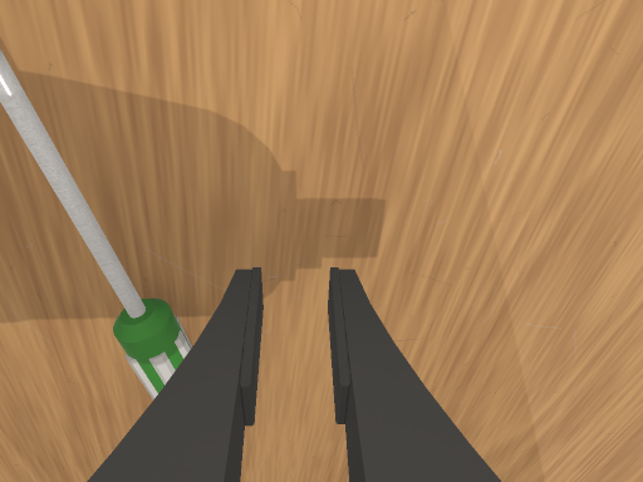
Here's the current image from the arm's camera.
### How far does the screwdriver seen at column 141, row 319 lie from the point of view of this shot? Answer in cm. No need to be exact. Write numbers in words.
twelve centimetres

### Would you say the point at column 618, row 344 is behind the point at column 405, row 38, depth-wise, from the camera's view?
yes

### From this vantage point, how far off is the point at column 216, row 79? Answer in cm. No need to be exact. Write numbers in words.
nine centimetres

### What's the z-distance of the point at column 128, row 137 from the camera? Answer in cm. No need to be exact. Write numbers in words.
ten centimetres

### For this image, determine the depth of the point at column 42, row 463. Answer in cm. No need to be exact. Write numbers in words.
eighteen centimetres

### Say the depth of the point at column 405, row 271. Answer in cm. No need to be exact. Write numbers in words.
thirteen centimetres

